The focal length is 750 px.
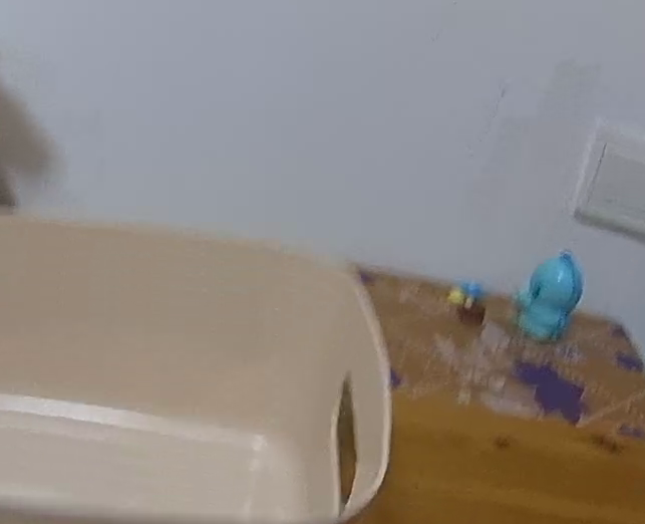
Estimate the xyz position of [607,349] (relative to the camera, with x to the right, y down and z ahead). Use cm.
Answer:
(25.1, 6.6, 62.1)

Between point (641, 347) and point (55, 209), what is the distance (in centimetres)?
58.1

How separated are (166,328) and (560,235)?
0.414m

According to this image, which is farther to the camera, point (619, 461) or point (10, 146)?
point (10, 146)

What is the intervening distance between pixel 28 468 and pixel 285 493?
135 mm

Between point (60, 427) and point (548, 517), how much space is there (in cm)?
28.4

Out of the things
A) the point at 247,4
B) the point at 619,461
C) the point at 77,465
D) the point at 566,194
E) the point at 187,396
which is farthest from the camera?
the point at 566,194

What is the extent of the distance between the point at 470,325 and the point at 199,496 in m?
0.315

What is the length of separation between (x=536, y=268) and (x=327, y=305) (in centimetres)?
30.7

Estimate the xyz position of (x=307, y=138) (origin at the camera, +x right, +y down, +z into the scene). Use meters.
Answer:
(-0.011, -0.106, 0.635)

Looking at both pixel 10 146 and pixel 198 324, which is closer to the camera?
pixel 198 324

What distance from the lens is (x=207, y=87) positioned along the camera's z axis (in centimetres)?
61.7

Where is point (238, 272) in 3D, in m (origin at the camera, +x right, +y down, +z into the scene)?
(-0.042, 0.005, 0.377)

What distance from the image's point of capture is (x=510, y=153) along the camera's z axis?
2.091ft

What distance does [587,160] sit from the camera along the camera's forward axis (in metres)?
0.636

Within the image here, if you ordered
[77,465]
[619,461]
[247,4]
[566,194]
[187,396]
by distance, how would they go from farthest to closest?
1. [566,194]
2. [247,4]
3. [619,461]
4. [187,396]
5. [77,465]

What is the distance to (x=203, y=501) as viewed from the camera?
359 mm

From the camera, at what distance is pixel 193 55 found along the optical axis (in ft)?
1.991

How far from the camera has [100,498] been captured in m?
0.346

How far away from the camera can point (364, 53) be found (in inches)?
23.88

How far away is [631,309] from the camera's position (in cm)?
69.1

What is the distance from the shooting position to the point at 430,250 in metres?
0.672

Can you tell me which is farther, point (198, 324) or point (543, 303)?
point (543, 303)
